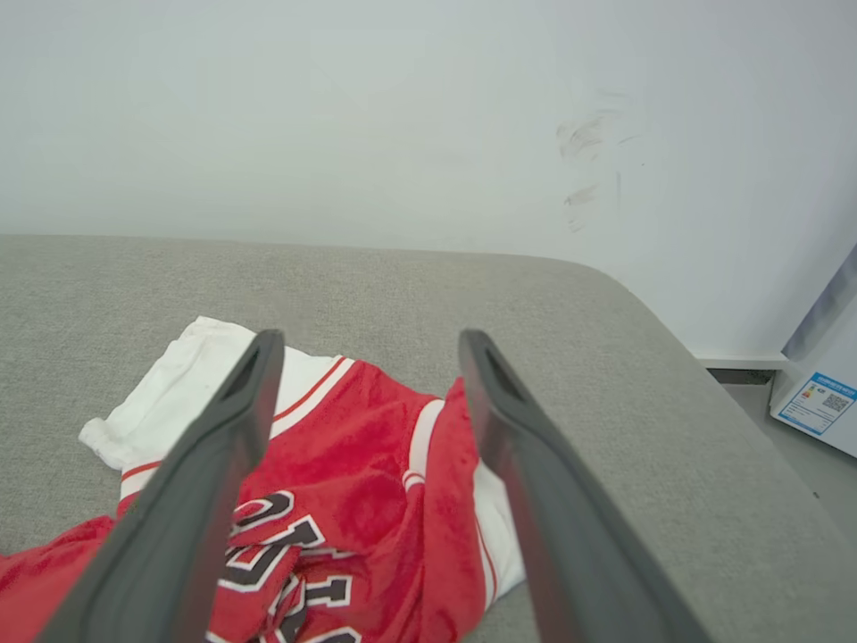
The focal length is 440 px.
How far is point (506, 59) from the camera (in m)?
0.56
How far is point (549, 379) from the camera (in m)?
0.33
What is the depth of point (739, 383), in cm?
83.3
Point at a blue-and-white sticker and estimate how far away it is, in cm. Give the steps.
Position in the image: (819, 404)
Edges: (793, 425), (838, 381)
Apparent size = sqrt((838 - 793)**2 + (425 - 381)**2) = 63 px
Physical size ~ 10.0 cm
Distance from the camera = focal length * physical size / apparent size = 440 * 10.0 / 63 = 69.8 cm
